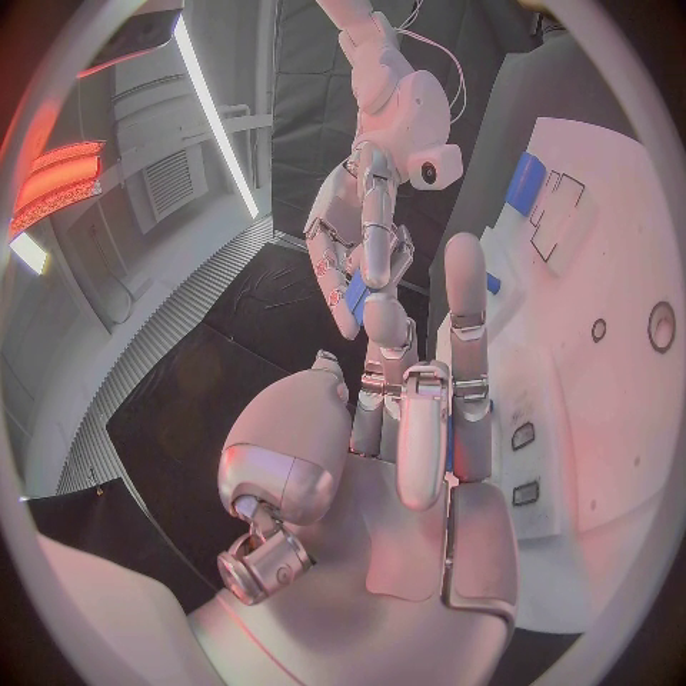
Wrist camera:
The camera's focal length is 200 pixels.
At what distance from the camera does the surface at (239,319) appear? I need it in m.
1.061m, roughly.
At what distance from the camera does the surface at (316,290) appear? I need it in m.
1.165m, roughly.
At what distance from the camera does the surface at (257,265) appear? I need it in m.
1.337m, roughly.
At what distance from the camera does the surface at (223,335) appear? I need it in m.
1.003m, roughly.
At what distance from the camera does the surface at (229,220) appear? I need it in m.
1.832m, roughly.
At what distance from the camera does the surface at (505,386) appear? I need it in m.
0.153m, roughly.
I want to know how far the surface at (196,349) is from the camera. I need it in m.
Around 0.949m.
